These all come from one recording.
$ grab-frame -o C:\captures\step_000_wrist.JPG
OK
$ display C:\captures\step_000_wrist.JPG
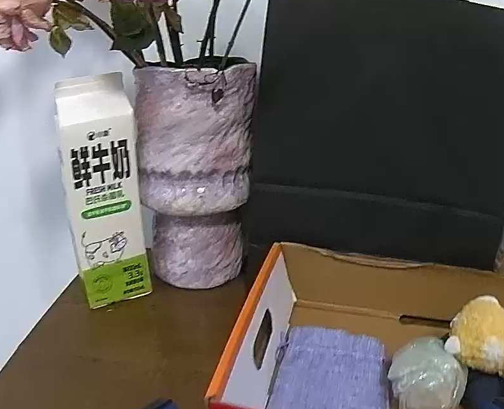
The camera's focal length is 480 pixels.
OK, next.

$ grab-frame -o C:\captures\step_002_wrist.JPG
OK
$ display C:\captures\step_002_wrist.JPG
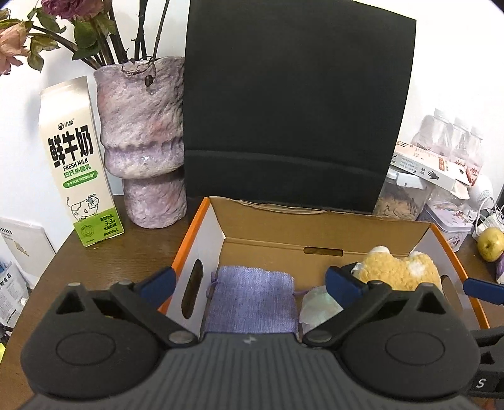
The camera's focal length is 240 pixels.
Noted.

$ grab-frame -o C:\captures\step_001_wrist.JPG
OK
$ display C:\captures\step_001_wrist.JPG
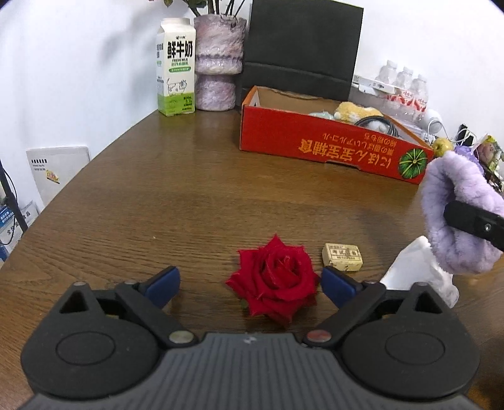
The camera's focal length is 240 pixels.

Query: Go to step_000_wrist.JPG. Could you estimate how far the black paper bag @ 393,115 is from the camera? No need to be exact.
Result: About 0.41 m.
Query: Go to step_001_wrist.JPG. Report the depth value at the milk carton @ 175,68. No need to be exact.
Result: About 0.41 m.
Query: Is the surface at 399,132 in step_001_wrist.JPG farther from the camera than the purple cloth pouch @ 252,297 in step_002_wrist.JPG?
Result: Yes.
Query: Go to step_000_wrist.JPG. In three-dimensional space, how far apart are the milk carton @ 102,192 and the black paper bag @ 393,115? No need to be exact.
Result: About 0.28 m.
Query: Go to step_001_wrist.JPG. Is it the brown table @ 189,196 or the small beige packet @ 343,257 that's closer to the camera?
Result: The small beige packet.
